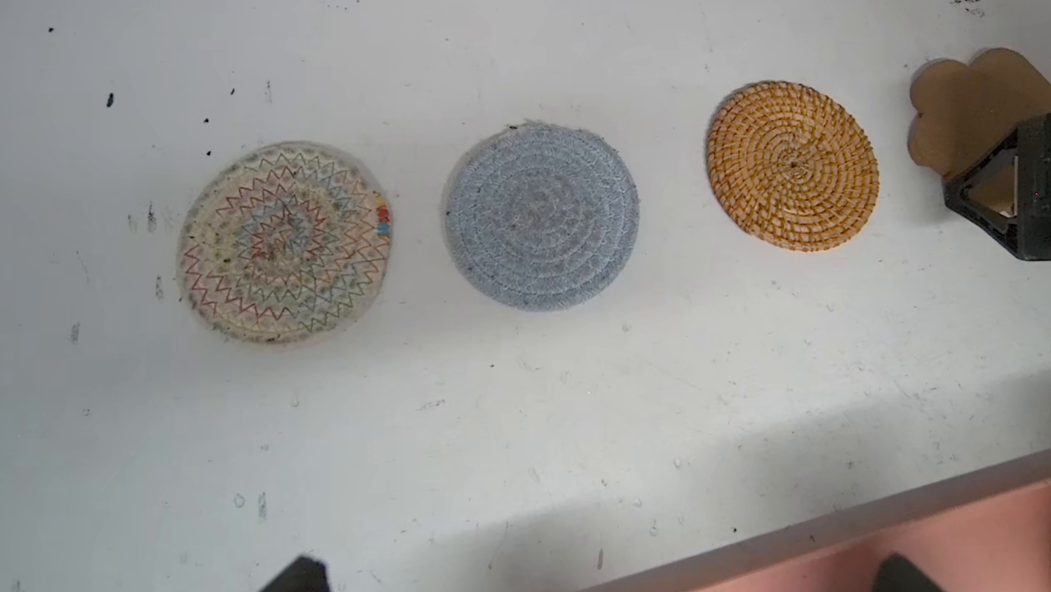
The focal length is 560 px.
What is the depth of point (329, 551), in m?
0.26
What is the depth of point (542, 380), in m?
0.29
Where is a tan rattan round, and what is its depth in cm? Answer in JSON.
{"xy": [793, 167], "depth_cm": 34.2}
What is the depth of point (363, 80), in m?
0.33
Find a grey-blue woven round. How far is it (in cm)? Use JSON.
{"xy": [541, 215], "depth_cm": 31.2}
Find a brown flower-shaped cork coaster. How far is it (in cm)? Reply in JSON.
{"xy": [959, 119], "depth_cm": 36.4}
